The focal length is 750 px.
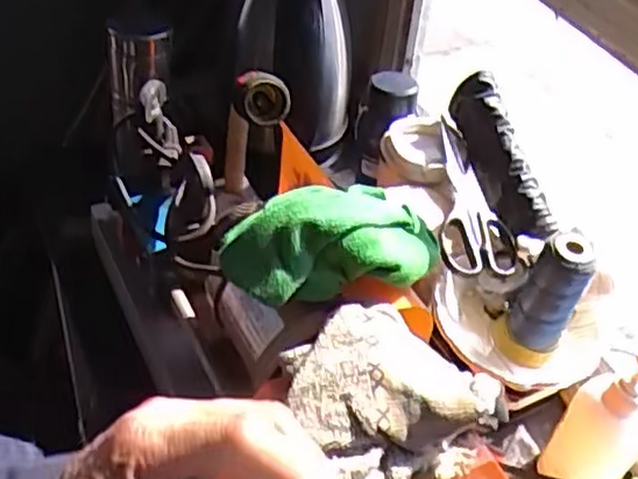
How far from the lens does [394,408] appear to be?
412mm

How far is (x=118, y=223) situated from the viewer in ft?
2.18

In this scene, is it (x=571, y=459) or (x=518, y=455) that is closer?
(x=571, y=459)

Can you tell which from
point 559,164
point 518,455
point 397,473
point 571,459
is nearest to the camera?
point 397,473

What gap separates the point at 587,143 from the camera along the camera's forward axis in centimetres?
75.2

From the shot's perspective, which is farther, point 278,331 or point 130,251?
point 130,251

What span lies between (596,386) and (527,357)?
6.3 centimetres

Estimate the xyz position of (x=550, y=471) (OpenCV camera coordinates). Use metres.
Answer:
(0.180, 0.181, 0.584)

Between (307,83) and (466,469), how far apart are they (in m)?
0.38

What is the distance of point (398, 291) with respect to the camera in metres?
0.49

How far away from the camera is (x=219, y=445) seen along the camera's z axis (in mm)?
286

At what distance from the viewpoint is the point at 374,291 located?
1.580 feet

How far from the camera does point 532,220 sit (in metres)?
0.65

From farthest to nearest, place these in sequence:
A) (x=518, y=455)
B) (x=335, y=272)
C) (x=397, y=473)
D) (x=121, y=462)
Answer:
(x=518, y=455)
(x=335, y=272)
(x=397, y=473)
(x=121, y=462)

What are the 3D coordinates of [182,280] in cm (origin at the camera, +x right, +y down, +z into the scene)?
(-10.9, 3.2, 60.1)

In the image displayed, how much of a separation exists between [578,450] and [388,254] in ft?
0.75

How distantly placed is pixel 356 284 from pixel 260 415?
17.8 cm

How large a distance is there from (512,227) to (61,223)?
447mm

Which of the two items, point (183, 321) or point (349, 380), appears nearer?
point (349, 380)

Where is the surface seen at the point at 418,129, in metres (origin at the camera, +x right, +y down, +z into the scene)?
(0.096, -0.106, 0.729)

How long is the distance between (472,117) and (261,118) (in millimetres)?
226

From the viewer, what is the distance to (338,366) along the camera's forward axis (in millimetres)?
427

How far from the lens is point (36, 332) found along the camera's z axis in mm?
1089
